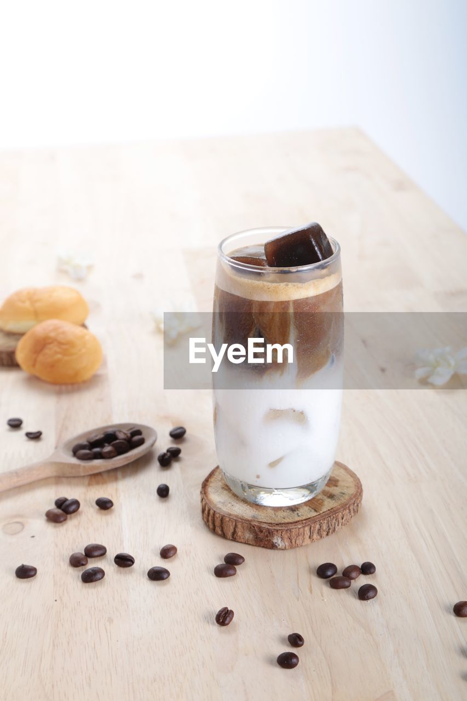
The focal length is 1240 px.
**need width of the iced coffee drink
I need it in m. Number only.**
0.063

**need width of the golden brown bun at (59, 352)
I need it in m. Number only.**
0.058

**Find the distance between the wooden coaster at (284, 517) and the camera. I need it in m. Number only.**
0.680

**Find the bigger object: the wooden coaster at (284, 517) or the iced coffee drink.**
iced coffee drink

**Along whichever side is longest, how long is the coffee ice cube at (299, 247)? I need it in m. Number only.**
0.033

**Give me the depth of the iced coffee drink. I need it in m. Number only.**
0.656

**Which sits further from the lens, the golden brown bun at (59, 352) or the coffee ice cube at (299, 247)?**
golden brown bun

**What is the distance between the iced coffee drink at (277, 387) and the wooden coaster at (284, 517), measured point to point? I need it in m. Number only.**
0.076

